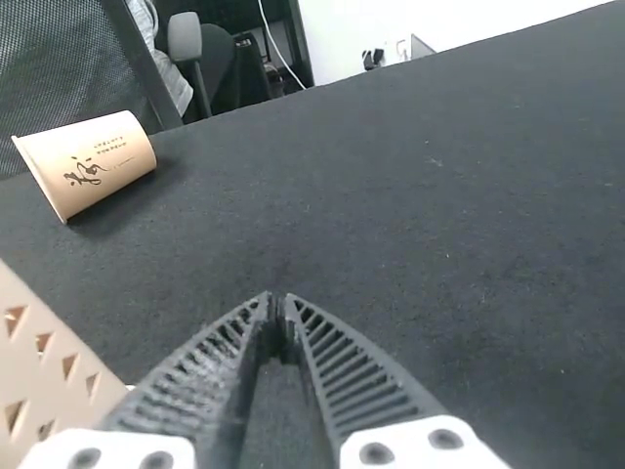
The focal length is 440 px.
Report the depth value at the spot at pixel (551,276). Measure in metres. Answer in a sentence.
From the viewpoint of this photo, the spot at pixel (551,276) is 0.210 m away.
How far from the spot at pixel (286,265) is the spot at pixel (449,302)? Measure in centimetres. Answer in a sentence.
A straight line from the spot at pixel (449,302) to the spot at pixel (286,265) would be 9.2 cm long.
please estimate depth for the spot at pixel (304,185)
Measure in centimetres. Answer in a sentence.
The z-distance from the camera to the spot at pixel (304,185) is 30.0 cm.
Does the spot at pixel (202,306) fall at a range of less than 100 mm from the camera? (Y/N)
N
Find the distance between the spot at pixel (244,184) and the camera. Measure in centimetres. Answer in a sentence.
The spot at pixel (244,184) appears at a camera distance of 31.8 cm.
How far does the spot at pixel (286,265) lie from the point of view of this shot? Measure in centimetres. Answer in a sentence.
The camera is separated from the spot at pixel (286,265) by 25.6 cm.
